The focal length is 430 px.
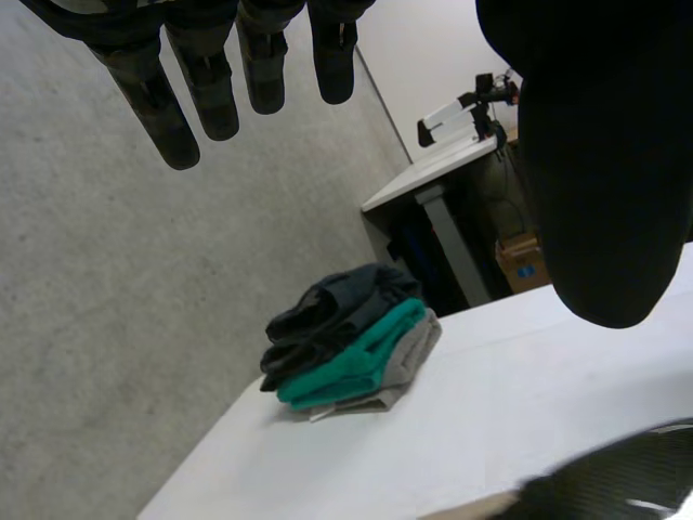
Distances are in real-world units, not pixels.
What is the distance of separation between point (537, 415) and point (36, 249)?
28.61 inches

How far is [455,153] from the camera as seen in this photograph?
1.813m

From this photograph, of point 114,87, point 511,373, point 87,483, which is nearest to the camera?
point 511,373

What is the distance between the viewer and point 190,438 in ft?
2.488

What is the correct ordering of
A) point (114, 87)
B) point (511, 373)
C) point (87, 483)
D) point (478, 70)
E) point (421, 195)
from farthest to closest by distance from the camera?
point (478, 70) → point (421, 195) → point (114, 87) → point (87, 483) → point (511, 373)

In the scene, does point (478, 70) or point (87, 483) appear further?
point (478, 70)

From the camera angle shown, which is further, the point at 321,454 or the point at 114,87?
the point at 114,87

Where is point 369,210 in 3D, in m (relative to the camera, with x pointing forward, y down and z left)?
(1.836, -0.228, -0.095)

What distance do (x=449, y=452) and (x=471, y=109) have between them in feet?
5.429

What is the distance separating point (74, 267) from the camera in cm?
68.8

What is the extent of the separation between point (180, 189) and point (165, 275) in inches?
8.70

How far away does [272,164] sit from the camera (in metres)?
1.304

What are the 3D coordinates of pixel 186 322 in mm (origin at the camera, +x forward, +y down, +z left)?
(840, 116, 319)

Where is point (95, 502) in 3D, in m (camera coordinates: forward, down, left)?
(0.599, 0.339, 0.358)

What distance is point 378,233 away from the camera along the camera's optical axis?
72.71 inches

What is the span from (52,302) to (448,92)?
2.190 m

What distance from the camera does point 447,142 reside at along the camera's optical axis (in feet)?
7.055

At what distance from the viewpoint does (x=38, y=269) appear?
0.641m

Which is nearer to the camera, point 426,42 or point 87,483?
point 87,483

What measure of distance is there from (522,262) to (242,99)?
49.89 inches

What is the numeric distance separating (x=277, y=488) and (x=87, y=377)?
13.89 inches

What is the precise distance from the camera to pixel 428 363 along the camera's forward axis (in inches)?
24.33

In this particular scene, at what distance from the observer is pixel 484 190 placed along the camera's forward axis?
2230mm
